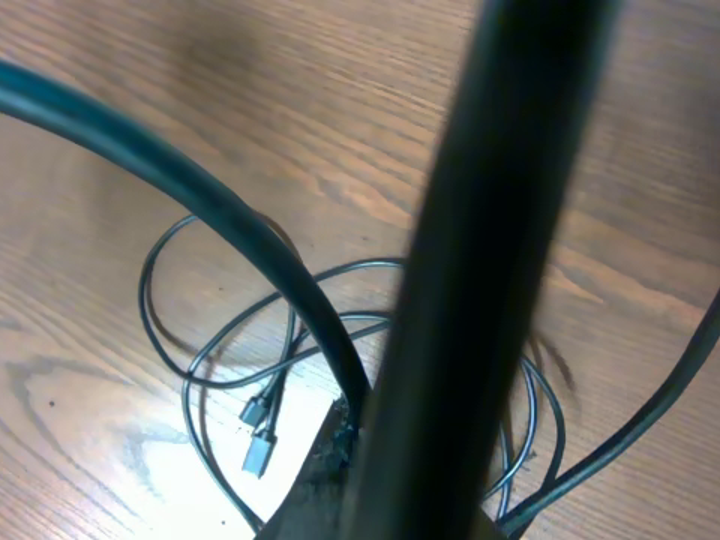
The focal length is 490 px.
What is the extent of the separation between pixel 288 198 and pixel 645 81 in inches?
10.04

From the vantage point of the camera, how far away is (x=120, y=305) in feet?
1.21

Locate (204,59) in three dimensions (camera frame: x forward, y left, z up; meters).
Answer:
(0.380, 0.122, 0.166)

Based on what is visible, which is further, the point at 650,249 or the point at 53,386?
the point at 53,386

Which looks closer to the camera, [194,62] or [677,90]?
[677,90]

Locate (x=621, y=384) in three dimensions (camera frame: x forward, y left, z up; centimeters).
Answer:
(30.2, -16.3, -7.1)

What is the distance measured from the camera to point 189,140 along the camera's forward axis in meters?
0.37

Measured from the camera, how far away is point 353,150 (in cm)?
35.1

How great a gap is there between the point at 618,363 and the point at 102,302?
1.203 feet

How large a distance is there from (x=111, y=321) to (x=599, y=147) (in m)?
0.37

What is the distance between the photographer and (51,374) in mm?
372

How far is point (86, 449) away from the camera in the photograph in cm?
36.0

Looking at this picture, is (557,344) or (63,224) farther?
(63,224)

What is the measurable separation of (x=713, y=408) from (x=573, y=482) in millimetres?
94

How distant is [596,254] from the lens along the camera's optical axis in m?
0.31

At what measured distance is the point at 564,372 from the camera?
0.31 metres

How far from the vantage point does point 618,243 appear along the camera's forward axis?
0.31m
